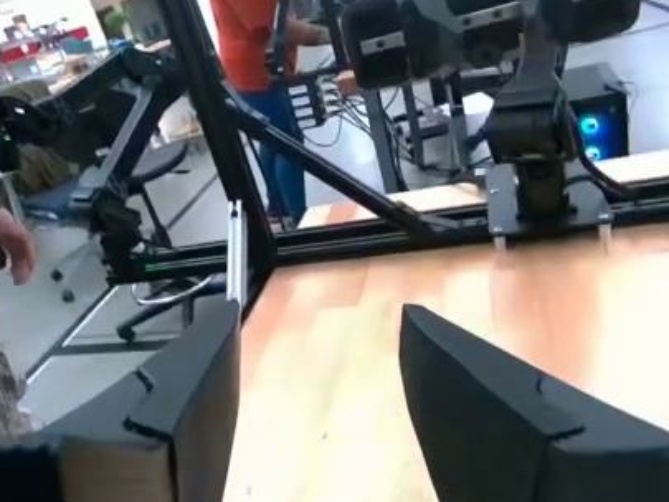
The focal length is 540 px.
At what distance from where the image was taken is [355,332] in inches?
22.40

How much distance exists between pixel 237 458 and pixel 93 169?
512 mm

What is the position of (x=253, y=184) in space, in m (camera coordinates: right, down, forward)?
(-0.108, -0.088, 0.694)

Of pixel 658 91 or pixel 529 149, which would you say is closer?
pixel 529 149

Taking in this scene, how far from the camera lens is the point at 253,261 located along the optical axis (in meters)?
0.726

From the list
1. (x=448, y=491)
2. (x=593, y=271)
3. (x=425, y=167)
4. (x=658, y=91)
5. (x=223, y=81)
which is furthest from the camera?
(x=658, y=91)

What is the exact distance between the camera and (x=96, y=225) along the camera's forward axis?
2.469ft

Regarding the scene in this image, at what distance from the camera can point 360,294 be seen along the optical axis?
0.626 metres

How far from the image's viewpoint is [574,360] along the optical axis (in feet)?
1.518

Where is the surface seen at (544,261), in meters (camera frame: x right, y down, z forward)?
(0.221, 0.011, 0.597)

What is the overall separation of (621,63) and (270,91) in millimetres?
3071

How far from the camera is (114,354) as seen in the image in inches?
87.11

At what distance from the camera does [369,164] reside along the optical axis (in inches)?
97.69

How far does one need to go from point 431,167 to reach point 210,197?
5.358 feet

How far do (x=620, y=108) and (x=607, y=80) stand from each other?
0.616 feet

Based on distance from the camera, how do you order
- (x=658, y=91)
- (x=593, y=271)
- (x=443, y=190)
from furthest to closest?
(x=658, y=91)
(x=443, y=190)
(x=593, y=271)

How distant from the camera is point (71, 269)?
3.165m

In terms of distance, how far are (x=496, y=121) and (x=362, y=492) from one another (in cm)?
39.6

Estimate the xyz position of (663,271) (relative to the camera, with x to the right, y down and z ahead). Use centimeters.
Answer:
(30.5, 1.9, 53.5)

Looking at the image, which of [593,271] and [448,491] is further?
[593,271]

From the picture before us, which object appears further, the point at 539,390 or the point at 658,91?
the point at 658,91

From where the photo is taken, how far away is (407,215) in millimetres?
668

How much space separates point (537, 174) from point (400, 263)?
0.183 meters
